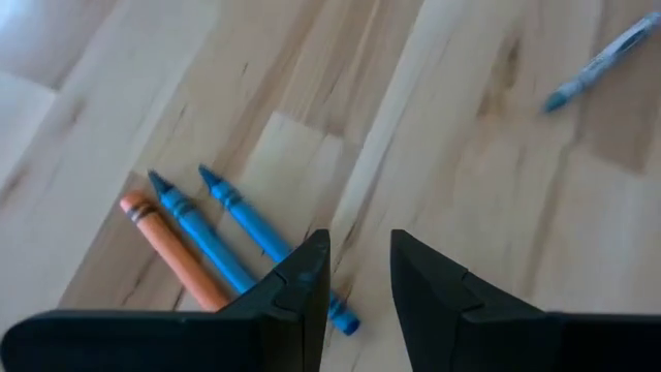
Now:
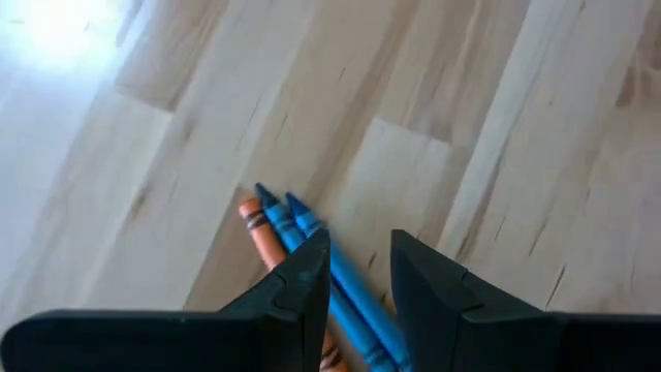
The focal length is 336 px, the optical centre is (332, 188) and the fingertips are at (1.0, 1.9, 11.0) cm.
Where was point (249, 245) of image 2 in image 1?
[138, 234]
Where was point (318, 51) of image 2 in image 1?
[222, 45]
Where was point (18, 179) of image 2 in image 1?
out of view
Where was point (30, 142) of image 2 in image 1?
out of view
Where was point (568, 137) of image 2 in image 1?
[440, 141]
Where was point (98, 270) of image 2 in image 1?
out of view
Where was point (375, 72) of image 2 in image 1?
[277, 71]
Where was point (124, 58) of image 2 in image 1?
out of view
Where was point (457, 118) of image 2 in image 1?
[349, 118]
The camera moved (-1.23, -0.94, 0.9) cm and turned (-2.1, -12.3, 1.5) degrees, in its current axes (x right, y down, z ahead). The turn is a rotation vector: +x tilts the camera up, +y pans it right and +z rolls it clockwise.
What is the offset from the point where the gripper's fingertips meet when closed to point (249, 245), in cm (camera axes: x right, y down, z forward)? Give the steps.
Match in image 1: (138, 234)
Lens distortion: small
Without the rotation = (138, 234) rotated by (2.1, 12.3, -1.5) degrees = (226, 222)
Shift in x = 226 - 249 = -23 px
Pixels from centre = 226 - 332 = -106 px
Depth = (focal length · move right - pixels from centre · move ahead) / shift = (336 · (-1.23) - (-106) · 0.9) / (-23) = (-413.28 - (-95.4)) / (-23) = -317.88 / (-23) = 13.8 cm
Right of the camera = (x - centre x) · depth / focal length = (249 - 332) · 13.8 / 336 = -3.4 cm
Down from the camera = (y - centre y) · depth / focal length = (245 - 188) · 13.8 / 336 = 2.3 cm
From the fingertips = (right, down, depth) - fingertips = (-3.4, 2.3, 13.8) - (1.0, 1.9, 11.0) = (-4.4, 0.4, 2.8) cm
Between the fingers? no
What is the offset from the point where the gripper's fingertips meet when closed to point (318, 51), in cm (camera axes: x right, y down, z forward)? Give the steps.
Match in image 1: (222, 45)
Lens distortion: small
Without the rotation = (222, 45) rotated by (2.1, 12.3, -1.5) degrees = (293, 39)
Shift in x = 293 - 318 = -25 px
Pixels from centre = 293 - 332 = -39 px
Depth = (focal length · move right - pixels from centre · move ahead) / shift = (336 · (-1.23) - (-39) · 0.9) / (-25) = (-413.28 - (-35.1)) / (-25) = -378.18 / (-25) = 15.1 cm
Right of the camera = (x - centre x) · depth / focal length = (318 - 332) · 15.1 / 336 = -0.6 cm
Down from the camera = (y - centre y) · depth / focal length = (51 - 188) · 15.1 / 336 = -6.2 cm
From the fingertips = (right, down, depth) - fingertips = (-0.6, -6.2, 15.1) - (1.0, 1.9, 11.0) = (-1.6, -8.1, 4.1) cm
Between the fingers? no
